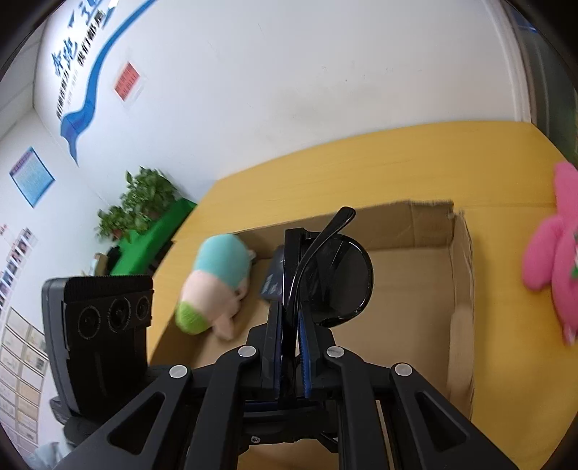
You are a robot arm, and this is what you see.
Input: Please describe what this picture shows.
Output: A black gripper is positioned over an open brown box that holds a few items, including a plush-like object in teal, pale pink and green, on a yellow surface in a room with white walls.
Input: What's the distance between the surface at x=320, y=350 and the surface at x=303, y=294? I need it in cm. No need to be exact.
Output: 5 cm
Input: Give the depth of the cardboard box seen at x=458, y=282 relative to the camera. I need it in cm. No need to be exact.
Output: 20 cm
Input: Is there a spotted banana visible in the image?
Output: No, there is no spotted banana visible.
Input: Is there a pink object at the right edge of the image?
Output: Yes, a pink object is visible there.
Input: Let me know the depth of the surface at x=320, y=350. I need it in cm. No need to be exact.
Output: 8 cm
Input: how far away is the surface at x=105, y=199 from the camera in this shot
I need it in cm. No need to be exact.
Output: 177 cm
